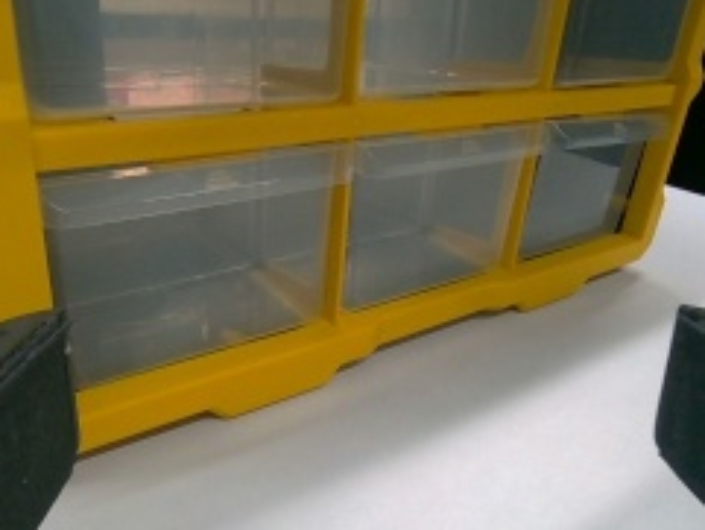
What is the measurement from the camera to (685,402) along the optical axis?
0.303ft

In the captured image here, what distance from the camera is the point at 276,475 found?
229mm

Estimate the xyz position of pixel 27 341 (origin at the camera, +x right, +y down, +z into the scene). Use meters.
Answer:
(-0.043, 0.010, 0.080)

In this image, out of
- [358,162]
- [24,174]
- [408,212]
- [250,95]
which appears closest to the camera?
[24,174]

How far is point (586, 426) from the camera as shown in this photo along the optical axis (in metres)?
0.280

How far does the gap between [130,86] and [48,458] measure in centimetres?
14.1

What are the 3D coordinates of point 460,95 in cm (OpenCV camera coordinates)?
(4.6, -7.3, 28.4)

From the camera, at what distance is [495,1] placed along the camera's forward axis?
28.3cm

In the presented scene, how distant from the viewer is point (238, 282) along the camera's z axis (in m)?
0.246

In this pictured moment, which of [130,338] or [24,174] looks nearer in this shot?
[24,174]

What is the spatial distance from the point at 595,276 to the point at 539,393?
159 mm

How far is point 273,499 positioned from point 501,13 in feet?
0.736

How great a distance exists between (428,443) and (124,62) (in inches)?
7.09

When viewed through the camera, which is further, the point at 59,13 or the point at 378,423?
the point at 378,423

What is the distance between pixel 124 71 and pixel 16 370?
0.456 feet

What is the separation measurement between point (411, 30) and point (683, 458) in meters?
0.207

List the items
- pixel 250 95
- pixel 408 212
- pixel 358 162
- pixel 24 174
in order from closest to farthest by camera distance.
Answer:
pixel 24 174 < pixel 250 95 < pixel 358 162 < pixel 408 212

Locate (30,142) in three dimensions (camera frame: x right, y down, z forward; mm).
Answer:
(-89, -34, 169)

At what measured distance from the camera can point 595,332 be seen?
36.1cm

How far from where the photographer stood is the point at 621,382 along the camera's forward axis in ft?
1.039

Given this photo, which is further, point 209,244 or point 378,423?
point 378,423

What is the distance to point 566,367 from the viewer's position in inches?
12.77

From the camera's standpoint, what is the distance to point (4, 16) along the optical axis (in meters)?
0.157
